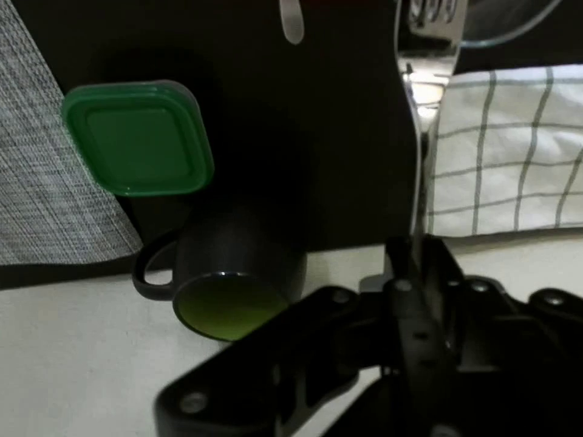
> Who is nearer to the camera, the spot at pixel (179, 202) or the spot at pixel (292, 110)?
The spot at pixel (292, 110)
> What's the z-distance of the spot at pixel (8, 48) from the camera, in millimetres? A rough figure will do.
315 millimeters
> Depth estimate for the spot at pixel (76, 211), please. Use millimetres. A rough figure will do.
406 millimeters
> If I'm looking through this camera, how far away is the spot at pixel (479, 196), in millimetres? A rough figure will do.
358 millimeters
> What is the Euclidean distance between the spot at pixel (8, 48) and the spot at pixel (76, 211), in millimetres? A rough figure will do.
140 millimeters
